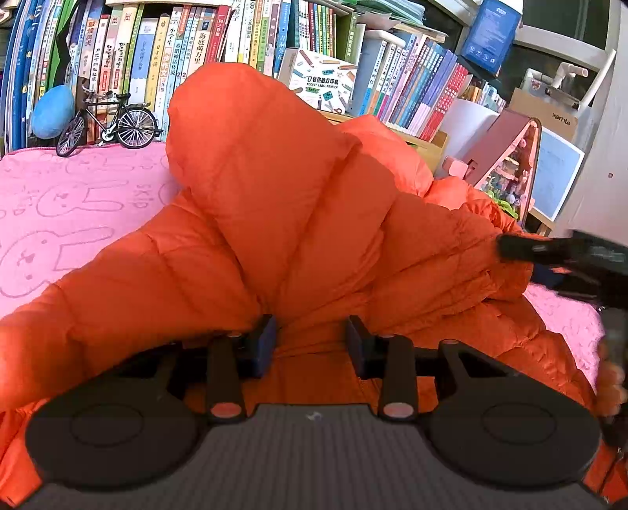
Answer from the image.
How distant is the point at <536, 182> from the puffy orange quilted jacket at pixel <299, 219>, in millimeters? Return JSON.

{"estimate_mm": 653}

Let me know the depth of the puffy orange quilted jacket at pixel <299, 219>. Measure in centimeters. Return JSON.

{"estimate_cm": 13.7}

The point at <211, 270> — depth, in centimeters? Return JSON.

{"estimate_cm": 11.7}

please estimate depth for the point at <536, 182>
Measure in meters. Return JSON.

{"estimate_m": 0.510}

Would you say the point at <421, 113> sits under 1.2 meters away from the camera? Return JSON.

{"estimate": true}

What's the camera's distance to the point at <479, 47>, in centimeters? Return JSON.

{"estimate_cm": 46.7}

